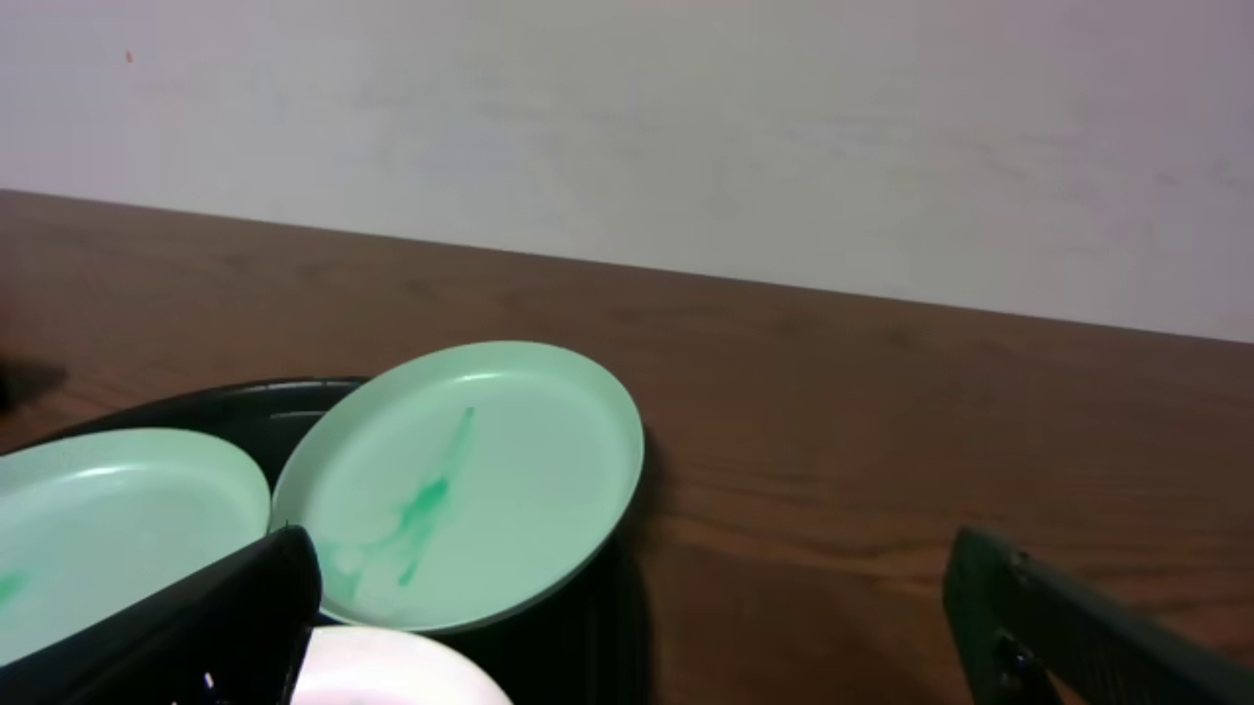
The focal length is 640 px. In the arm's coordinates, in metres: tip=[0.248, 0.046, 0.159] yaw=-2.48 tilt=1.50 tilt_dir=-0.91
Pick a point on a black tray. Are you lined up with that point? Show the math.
Black tray: at (563, 653)
Spot straight below the gripper: below the picture
Error right in the picture ≈ -0.025 m
Error up in the picture ≈ 0.104 m
Picture right, in the arm's axes = (cos(yaw), sin(yaw)) = (cos(-2.48), sin(-2.48)) = (-0.789, -0.614)
Picture up, in the arm's axes = (-sin(yaw), cos(yaw)) = (0.614, -0.789)
Move = error right × picture right + error up × picture up = -0.025 × (-0.789, -0.614) + 0.104 × (0.614, -0.789) = (0.084, -0.067) m
Target = tip + move = (0.248, 0.046) + (0.084, -0.067) = (0.332, -0.021) m
Length of the move = √(0.084² + (-0.067)²) = 0.107 m
Lined up (within 0.02 m)? 0.107 ≥ 0.02, so no
